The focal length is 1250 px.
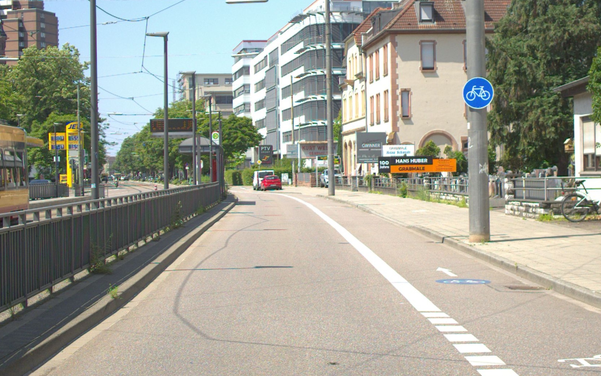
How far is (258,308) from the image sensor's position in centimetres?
1383

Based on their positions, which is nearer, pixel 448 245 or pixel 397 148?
pixel 448 245

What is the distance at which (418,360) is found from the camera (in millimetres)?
9575

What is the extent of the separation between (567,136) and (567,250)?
26.3m

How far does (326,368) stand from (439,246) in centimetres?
1639

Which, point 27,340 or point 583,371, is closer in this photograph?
point 583,371

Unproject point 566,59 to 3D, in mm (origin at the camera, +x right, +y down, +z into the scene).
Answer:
(10386, -4970, 48532)

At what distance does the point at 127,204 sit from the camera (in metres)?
19.3

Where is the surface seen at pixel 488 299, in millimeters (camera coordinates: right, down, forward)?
(2240, 1322, 14864)

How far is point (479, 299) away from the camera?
589 inches

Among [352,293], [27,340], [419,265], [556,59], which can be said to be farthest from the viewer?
[556,59]

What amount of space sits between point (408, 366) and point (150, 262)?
32.8ft

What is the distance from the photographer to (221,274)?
18.4 meters

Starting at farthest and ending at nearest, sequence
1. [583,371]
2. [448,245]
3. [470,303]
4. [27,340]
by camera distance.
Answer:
[448,245] → [470,303] → [27,340] → [583,371]

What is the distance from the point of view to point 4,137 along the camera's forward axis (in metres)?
38.6

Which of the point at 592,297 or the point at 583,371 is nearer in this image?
the point at 583,371

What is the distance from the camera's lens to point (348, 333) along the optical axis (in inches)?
450

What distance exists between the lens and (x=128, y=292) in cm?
1390

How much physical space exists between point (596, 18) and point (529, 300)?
35876 millimetres

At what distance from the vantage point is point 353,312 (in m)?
13.5

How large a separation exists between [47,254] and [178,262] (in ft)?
24.1

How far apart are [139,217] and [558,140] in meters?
29.9

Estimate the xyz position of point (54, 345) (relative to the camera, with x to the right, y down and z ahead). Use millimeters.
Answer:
(-1965, 1243, 9971)
